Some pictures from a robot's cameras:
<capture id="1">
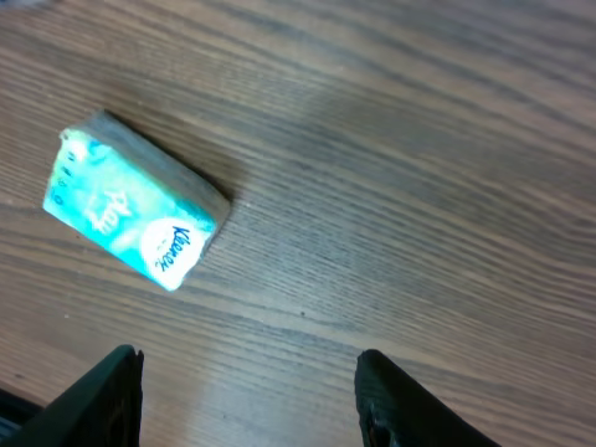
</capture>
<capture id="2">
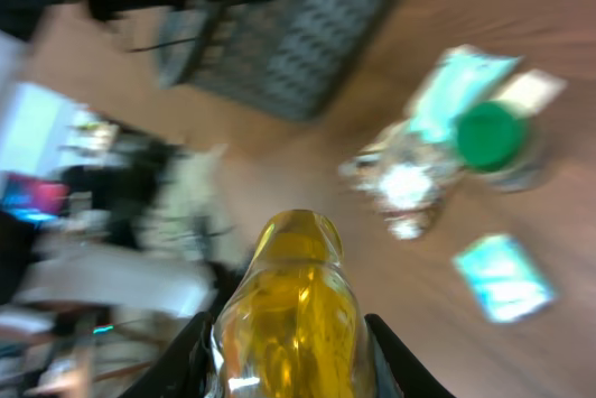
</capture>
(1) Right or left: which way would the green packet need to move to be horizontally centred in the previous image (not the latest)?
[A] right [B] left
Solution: [A]
